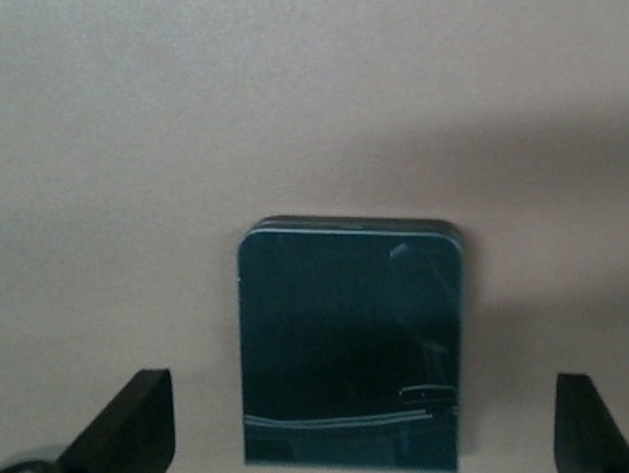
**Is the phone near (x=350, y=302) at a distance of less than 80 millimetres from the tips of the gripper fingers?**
Yep

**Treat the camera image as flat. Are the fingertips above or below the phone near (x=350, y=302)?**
Below

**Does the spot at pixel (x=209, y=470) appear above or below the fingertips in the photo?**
Below

